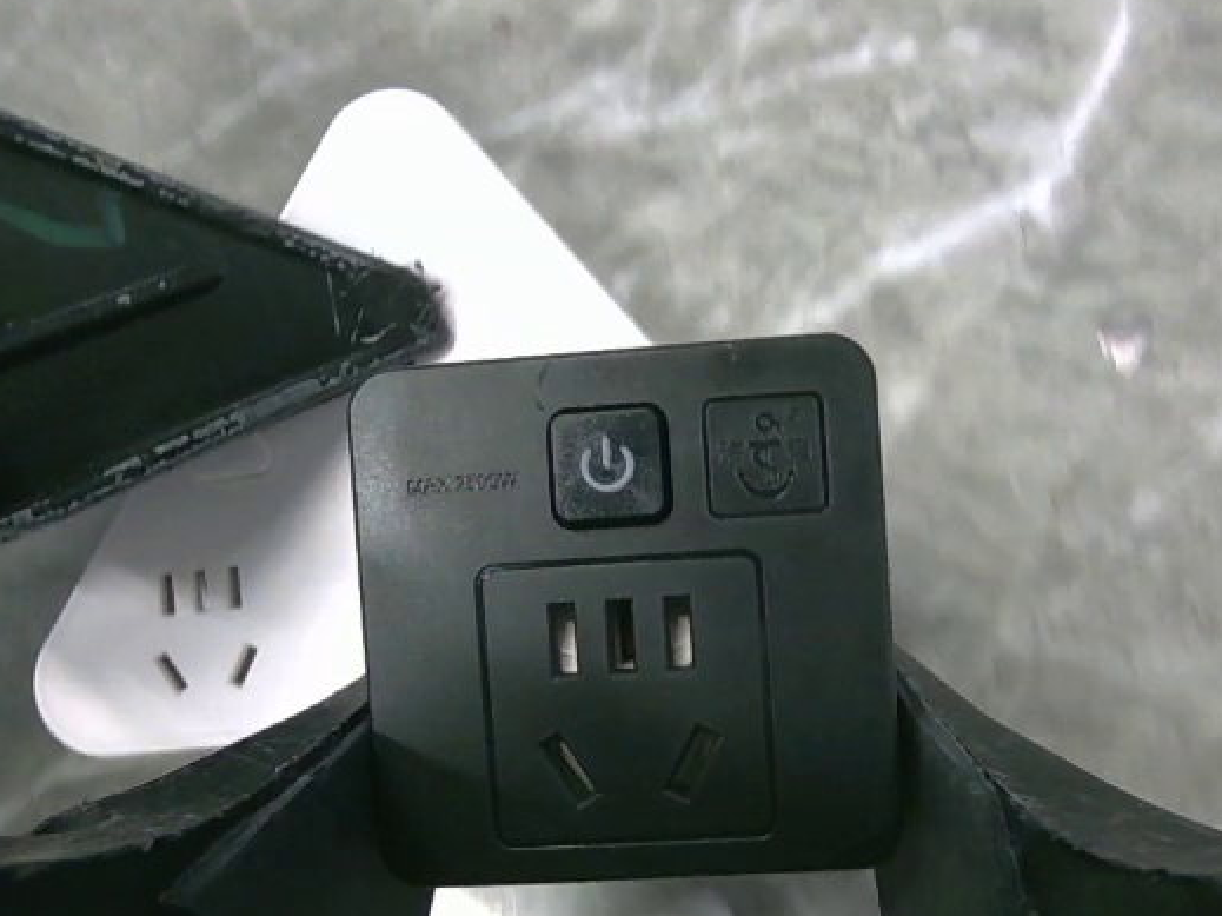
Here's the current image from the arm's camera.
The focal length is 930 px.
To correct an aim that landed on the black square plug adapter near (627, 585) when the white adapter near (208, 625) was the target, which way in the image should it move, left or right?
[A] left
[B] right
A
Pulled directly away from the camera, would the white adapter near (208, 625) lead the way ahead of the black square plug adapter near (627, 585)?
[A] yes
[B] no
A
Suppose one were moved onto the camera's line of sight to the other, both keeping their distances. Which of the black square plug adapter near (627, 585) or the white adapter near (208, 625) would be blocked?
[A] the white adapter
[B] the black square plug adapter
A
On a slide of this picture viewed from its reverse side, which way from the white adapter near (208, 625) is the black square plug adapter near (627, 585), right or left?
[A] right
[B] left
B
